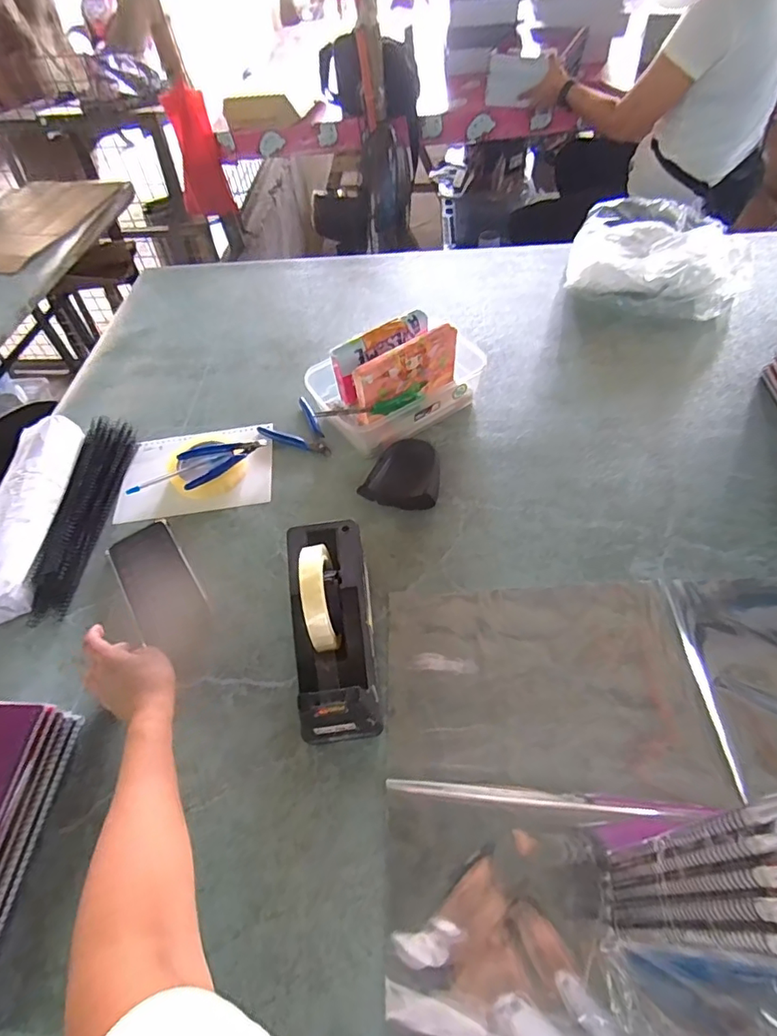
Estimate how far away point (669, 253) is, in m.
0.838
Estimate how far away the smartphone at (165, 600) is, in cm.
60.6
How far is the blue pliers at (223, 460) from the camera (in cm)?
72.2
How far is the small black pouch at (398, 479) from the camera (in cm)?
65.9
